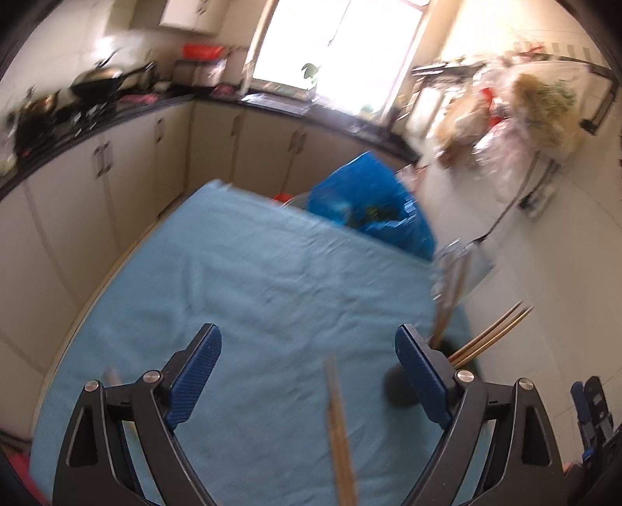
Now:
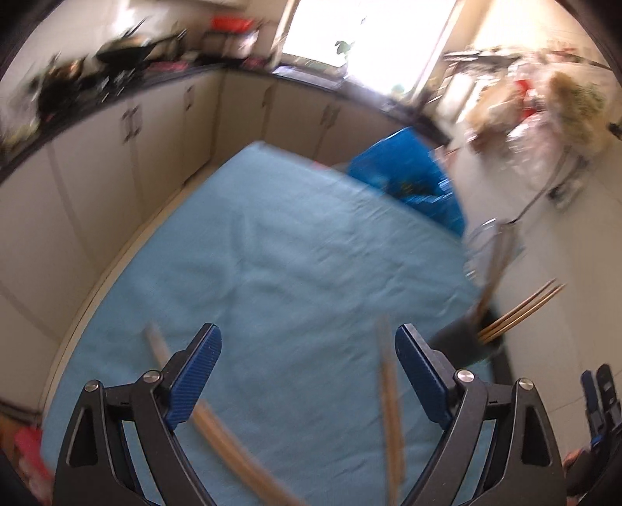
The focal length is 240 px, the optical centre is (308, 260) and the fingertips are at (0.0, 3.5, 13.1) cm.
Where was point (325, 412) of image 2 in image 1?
[271, 449]
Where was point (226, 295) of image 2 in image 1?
[176, 340]
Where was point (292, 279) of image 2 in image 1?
[238, 323]
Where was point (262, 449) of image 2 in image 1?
[210, 482]
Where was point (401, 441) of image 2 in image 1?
[351, 478]
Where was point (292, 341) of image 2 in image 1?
[237, 383]
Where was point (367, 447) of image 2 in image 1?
[316, 483]
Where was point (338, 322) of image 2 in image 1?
[282, 364]
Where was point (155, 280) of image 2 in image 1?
[114, 326]
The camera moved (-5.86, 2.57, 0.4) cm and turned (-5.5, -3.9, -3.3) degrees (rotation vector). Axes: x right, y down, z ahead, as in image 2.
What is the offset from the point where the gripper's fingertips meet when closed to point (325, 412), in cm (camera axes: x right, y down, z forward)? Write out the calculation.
In image 1: (271, 449)
Lens distortion: too large to triangulate
Estimated depth: about 22.5 cm
Right of the camera: about 1.9 cm
Down from the camera: about 16.7 cm
Offset = (right, down, depth) - fingertips = (1.9, 16.7, 22.5) - (0.0, 3.5, 13.1) = (1.9, 13.2, 9.4) cm
Is that point where the fingertips would close? no
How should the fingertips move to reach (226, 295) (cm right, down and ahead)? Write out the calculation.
In image 1: (176, 340)
Lens distortion: too large to triangulate
Estimated depth: about 27.7 cm
Right of the camera: about -10.0 cm
Down from the camera: about 4.2 cm
Offset = (right, down, depth) - fingertips = (-10.0, 4.2, 27.7) - (0.0, 3.5, 13.1) = (-10.0, 0.7, 14.6) cm
Is that point where the fingertips would close? no
